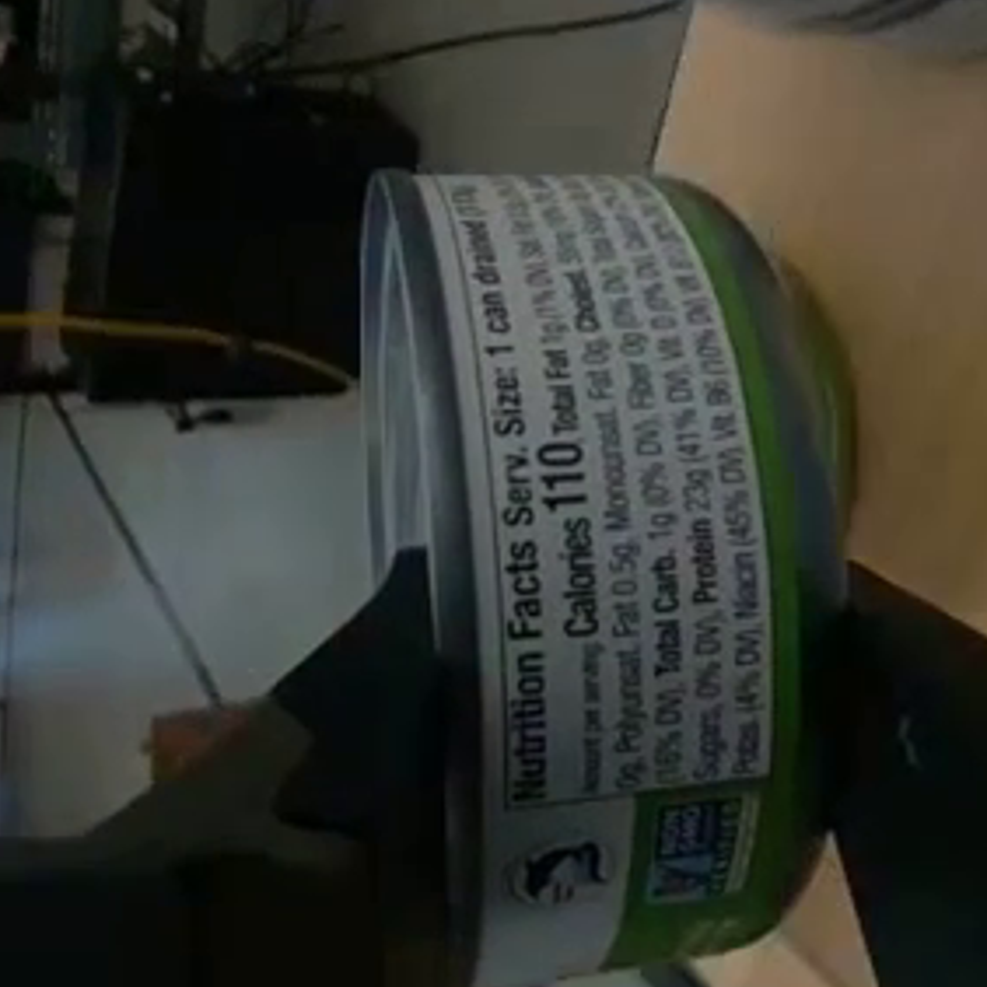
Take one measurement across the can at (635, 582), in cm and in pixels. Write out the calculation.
True size ≈ 3.2 cm
Opposite edges: (432, 582), (841, 582)
Size in pixels = 841 - 432 = 409 px
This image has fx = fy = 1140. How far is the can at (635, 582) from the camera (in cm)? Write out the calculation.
Depth = focal length * true size / size in pixels = 1140 * 3.2 / 409 = 8.9 cm
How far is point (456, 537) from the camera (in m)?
0.083
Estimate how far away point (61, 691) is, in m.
4.365
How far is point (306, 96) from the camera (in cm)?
211.2
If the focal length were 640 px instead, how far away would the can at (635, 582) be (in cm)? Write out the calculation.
Depth = focal length * true size / size in pixels = 640 * 3.2 / 409 = 5.0 cm
